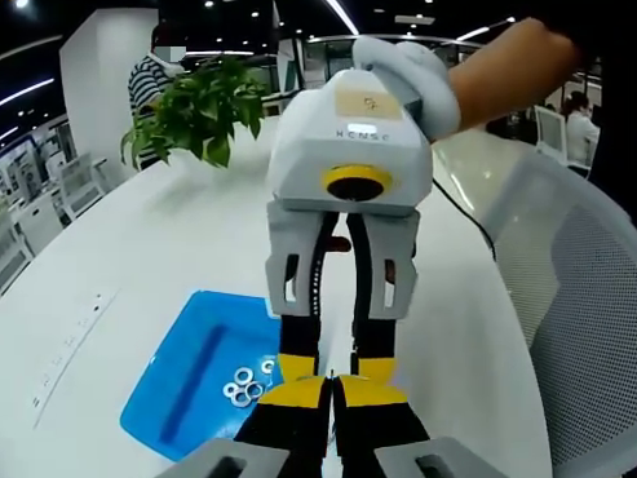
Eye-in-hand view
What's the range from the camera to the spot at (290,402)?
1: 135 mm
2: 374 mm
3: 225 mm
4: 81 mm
4
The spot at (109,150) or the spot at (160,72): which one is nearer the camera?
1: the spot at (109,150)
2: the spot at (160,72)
2
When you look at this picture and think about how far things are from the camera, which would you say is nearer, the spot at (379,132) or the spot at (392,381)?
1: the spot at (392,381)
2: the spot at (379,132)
2
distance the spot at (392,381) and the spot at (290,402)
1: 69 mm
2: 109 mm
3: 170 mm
3
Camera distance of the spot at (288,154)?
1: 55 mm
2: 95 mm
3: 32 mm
2
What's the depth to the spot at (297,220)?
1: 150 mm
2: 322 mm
1
